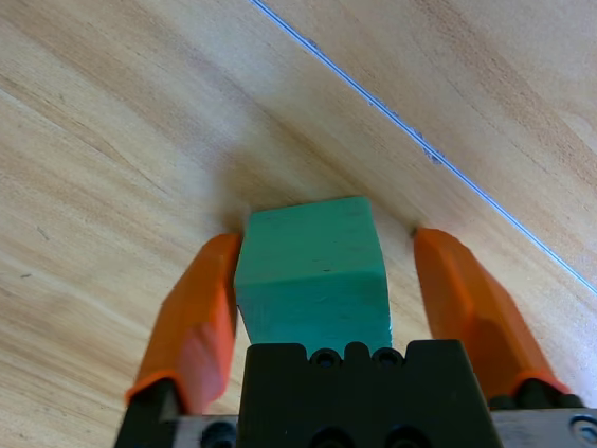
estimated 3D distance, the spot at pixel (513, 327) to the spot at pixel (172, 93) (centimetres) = 11.0
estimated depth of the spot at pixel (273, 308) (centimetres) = 11.0
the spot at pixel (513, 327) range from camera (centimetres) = 9.3
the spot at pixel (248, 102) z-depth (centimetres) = 12.3
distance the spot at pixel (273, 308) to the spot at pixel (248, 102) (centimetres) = 6.0
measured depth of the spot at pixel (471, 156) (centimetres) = 13.0
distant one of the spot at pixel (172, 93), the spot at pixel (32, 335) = spot at pixel (32, 335)
